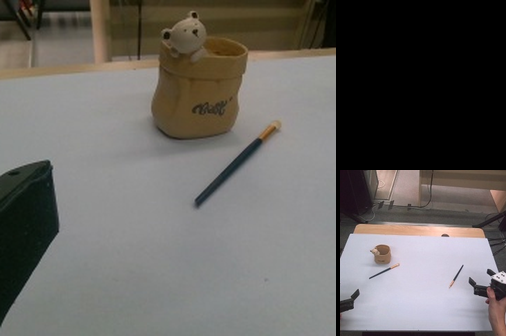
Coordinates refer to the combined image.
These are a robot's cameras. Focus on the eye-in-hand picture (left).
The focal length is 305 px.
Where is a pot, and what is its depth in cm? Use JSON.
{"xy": [199, 87], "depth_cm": 25.4}
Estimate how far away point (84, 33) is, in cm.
323.6
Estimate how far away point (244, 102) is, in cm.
36.4
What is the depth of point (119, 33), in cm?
152.4
